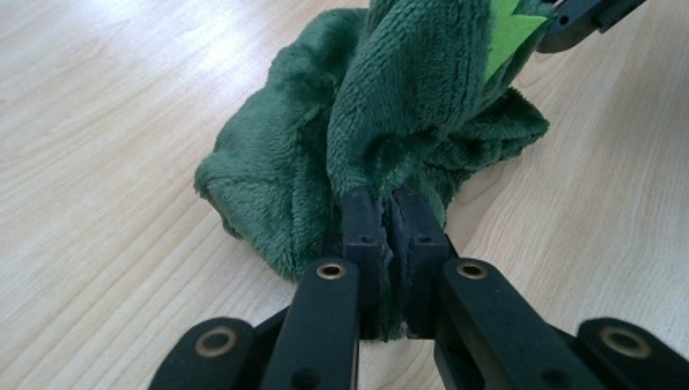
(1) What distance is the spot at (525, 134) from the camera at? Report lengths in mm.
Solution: 168
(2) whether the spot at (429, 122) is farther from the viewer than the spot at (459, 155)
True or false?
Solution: false
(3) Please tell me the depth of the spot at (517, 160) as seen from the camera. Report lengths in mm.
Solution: 193
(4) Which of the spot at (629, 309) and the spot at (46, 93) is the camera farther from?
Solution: spot at (46, 93)
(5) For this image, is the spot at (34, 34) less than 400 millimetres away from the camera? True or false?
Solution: true
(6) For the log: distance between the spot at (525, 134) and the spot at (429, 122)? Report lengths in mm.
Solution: 89
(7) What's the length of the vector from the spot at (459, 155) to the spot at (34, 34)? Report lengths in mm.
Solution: 317
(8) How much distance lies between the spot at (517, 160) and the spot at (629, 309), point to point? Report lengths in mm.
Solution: 85
